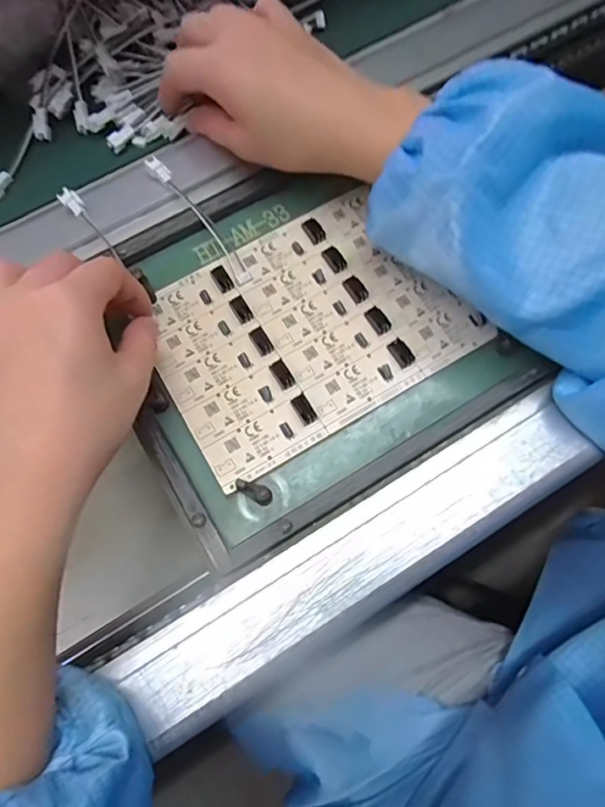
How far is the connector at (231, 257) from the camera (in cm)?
31.1
